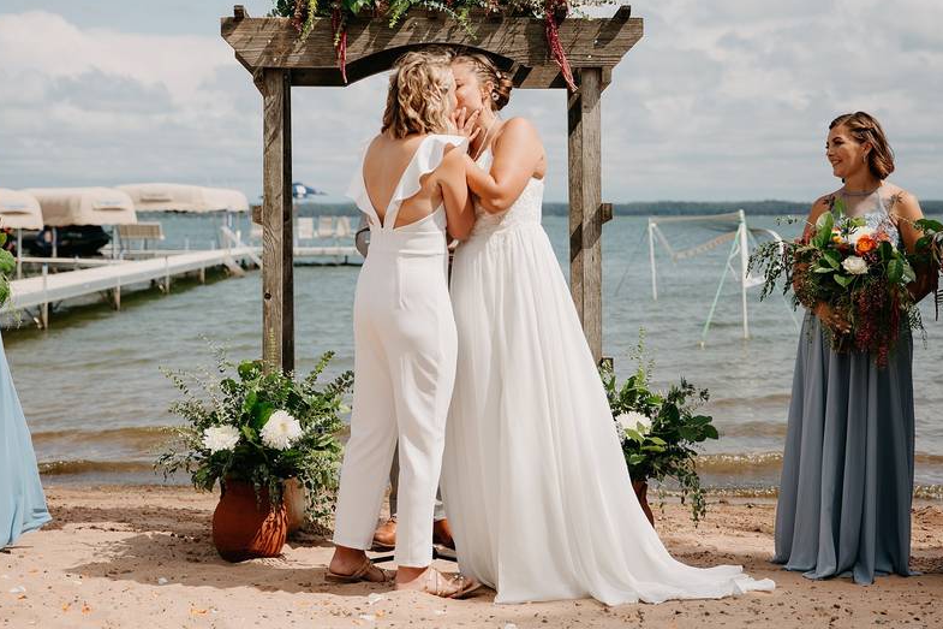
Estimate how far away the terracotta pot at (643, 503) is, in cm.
462.5
